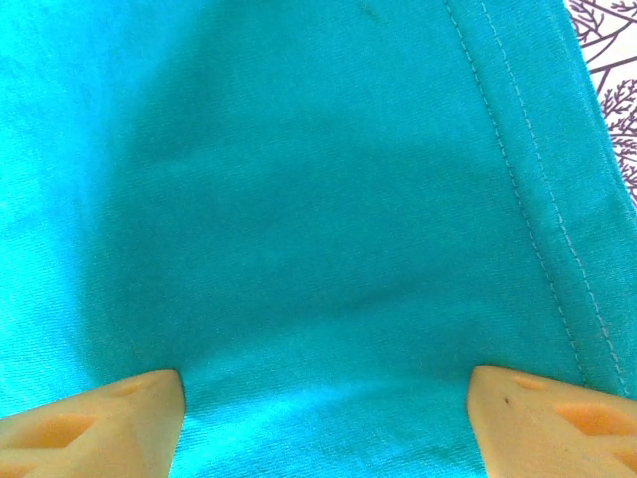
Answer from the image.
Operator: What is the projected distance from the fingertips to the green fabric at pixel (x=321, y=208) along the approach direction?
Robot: 0.014 meters
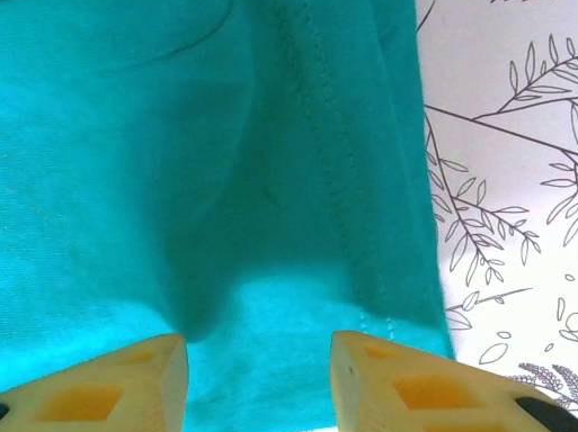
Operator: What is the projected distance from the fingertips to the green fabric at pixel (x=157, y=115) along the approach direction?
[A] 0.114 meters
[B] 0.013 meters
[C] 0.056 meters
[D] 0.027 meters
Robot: D
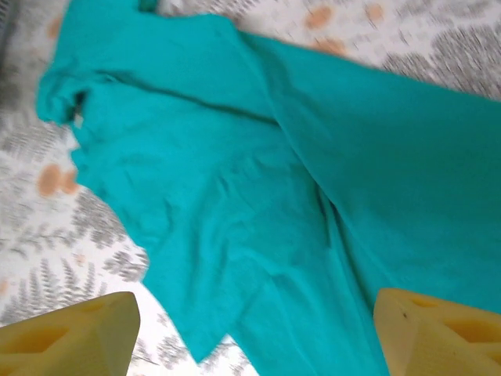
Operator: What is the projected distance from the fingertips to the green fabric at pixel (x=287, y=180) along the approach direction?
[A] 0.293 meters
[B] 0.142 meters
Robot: B
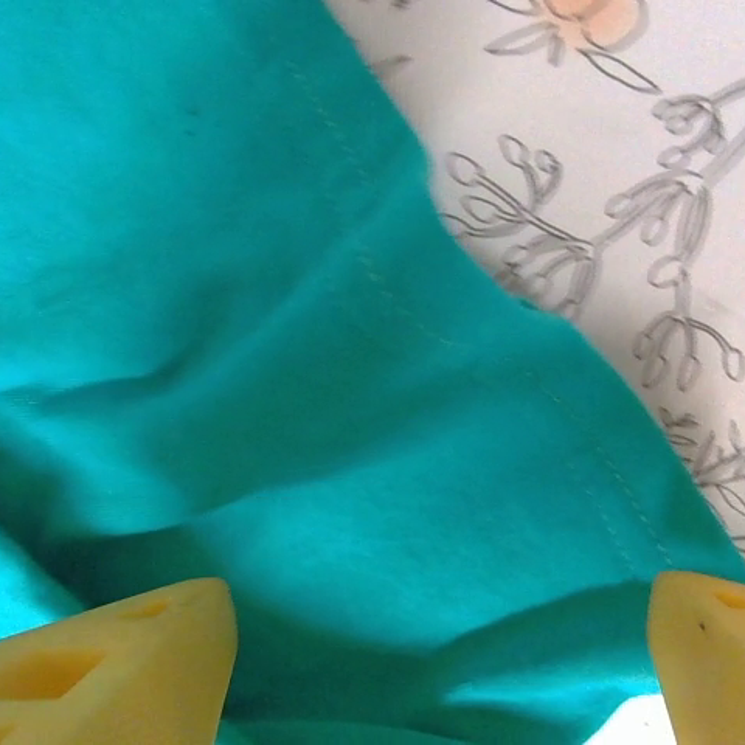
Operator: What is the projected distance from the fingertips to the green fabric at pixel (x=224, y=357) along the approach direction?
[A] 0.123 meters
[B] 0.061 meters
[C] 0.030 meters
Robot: C
